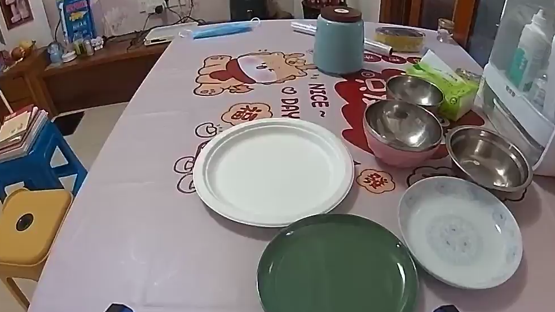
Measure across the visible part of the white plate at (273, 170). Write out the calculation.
Real size ≈ 22.9 cm
Opposite edges: (196, 193), (348, 152)
Size in pixels = sqrt((348 - 196)^2 + (193 - 152)^2) = 157 px
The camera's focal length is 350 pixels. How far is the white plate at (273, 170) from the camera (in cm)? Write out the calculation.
Depth = focal length * real size / size in pixels = 350 * 22.9 / 157 = 51.1 cm
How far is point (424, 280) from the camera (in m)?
0.370
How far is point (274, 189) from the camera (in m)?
0.475
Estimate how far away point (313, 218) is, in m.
0.413
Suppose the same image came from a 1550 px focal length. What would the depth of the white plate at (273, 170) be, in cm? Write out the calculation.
Depth = focal length * real size / size in pixels = 1550 * 22.9 / 157 = 226.1 cm
